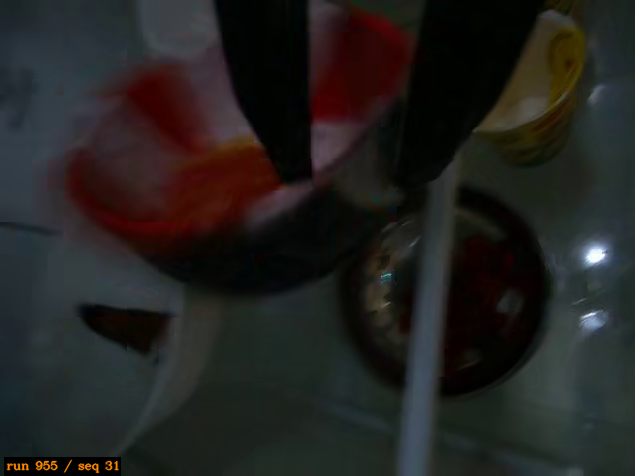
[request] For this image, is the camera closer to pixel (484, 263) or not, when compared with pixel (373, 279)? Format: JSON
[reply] {"answer": true}
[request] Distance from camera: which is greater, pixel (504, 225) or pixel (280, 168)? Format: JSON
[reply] {"answer": "pixel (504, 225)"}
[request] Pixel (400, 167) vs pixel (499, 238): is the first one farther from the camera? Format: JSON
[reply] {"answer": false}
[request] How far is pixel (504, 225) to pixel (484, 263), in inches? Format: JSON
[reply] {"answer_in": 1.5}
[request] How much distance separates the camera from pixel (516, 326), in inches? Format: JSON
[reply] {"answer_in": 13.3}
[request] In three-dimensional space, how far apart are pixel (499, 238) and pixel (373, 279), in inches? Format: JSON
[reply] {"answer_in": 5.2}
